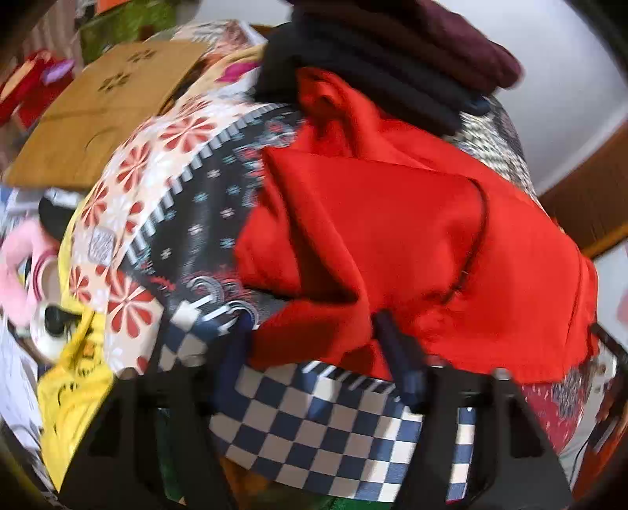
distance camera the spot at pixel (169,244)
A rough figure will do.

5 in

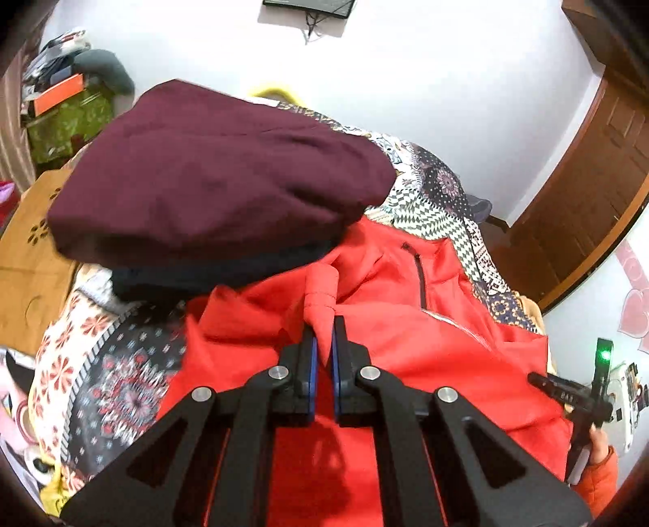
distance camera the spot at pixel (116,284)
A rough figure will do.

9 in

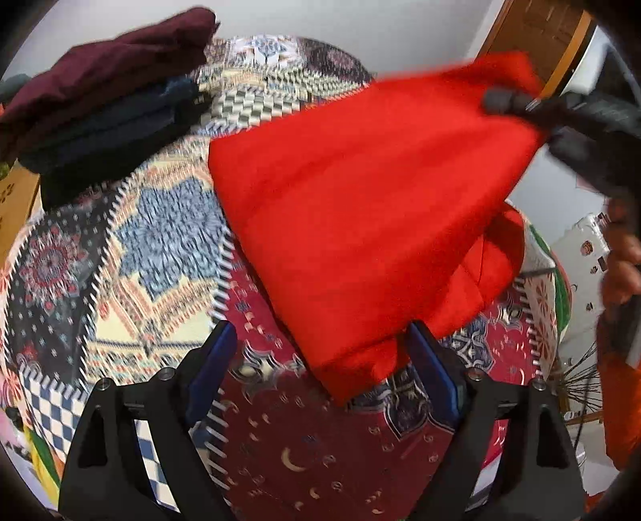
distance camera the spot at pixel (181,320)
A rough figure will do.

6 in

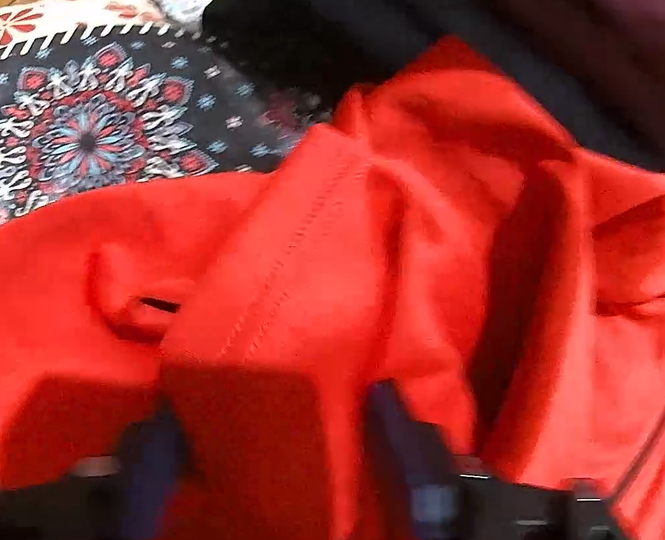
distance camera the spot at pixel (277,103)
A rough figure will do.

7 in

